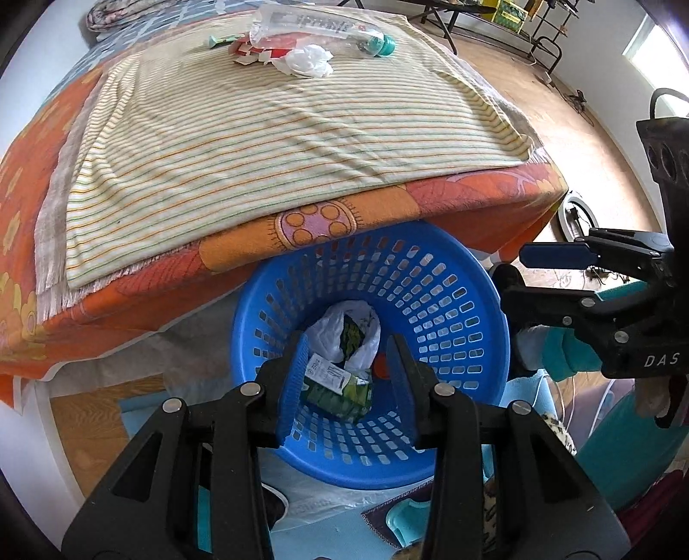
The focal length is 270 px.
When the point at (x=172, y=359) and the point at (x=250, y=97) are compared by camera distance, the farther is the point at (x=172, y=359).
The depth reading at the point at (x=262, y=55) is 20.0 centimeters.
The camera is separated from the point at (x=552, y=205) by 31.1 centimeters.
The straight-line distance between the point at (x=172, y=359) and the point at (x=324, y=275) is 33.0 centimeters.
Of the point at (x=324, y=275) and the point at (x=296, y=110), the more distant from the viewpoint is the point at (x=324, y=275).
